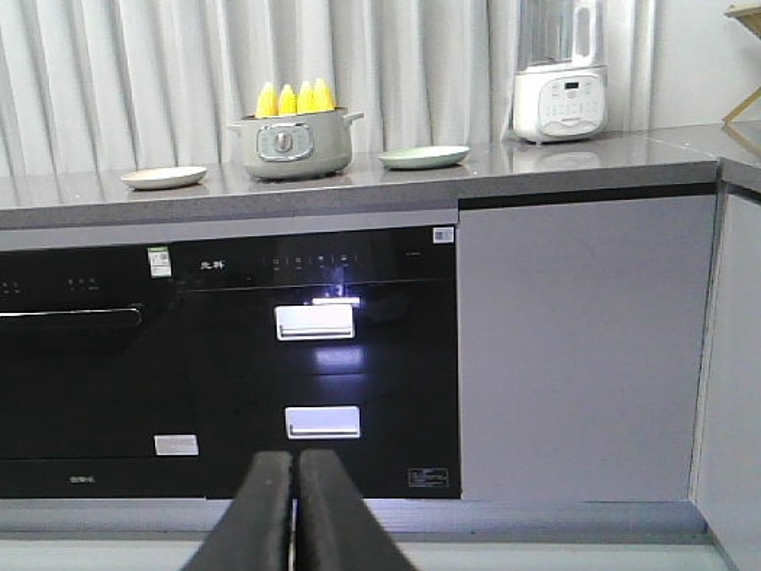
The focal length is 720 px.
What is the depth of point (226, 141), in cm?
203.6
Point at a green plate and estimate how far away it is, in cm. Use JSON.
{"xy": [426, 155], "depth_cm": 149.0}
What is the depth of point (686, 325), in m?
1.400
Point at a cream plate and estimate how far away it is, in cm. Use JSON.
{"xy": [164, 177], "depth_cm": 156.6}
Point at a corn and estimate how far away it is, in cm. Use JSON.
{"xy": [290, 100], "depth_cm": 163.6}
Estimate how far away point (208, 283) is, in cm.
150.5
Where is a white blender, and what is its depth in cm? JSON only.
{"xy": [560, 73], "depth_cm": 165.5}
